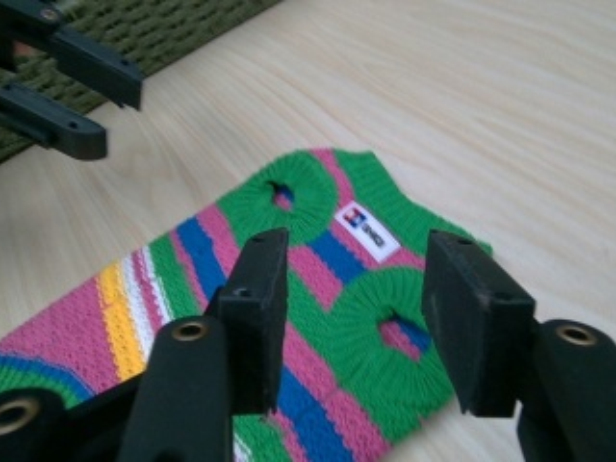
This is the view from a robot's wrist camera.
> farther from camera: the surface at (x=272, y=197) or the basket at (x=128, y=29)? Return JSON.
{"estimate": "basket at (x=128, y=29)"}
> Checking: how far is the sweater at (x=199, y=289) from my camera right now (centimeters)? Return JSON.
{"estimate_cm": 22}
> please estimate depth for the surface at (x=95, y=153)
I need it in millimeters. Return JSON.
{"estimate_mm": 180}
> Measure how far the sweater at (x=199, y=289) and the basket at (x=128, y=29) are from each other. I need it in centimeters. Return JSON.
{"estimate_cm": 25}
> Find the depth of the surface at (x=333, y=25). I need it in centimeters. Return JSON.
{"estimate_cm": 35}
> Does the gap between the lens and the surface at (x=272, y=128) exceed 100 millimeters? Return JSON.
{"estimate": true}
